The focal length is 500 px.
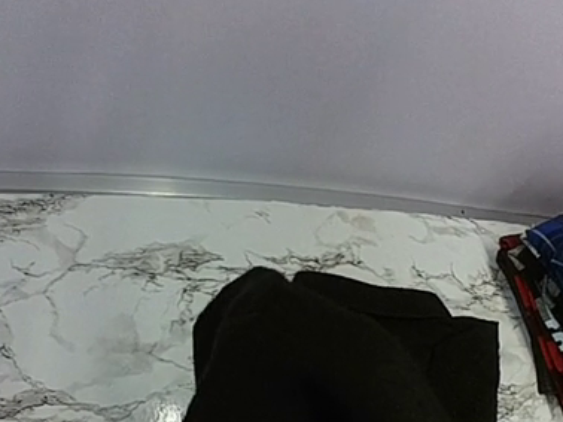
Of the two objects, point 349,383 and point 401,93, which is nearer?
point 349,383

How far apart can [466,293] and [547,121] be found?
0.212 m

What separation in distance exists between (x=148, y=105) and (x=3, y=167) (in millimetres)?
157

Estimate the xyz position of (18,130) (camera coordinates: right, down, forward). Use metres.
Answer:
(-0.230, -0.076, 0.400)

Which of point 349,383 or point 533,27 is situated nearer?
point 349,383

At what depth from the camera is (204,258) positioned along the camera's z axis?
440 millimetres

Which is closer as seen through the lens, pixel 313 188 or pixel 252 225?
pixel 252 225

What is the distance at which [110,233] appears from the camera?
42.5 centimetres

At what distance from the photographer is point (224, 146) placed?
0.468 meters

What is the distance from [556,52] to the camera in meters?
0.413

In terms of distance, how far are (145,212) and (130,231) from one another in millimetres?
25

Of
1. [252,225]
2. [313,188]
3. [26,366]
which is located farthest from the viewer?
[313,188]

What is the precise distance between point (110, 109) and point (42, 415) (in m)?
0.249

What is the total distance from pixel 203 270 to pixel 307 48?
0.675 ft

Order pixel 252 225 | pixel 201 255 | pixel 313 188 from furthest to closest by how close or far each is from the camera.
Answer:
pixel 313 188, pixel 252 225, pixel 201 255

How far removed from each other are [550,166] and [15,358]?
0.613 meters

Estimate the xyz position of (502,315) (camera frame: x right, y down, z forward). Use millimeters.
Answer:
(249, 113, 519)

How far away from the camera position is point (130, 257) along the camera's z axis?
16.41 inches

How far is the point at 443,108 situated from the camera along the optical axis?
18.28 inches

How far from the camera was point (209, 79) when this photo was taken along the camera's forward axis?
1.307ft

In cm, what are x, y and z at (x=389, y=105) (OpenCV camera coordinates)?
(9.9, -9.9, 45.4)

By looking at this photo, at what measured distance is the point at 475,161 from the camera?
0.544m

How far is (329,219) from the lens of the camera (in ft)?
1.688
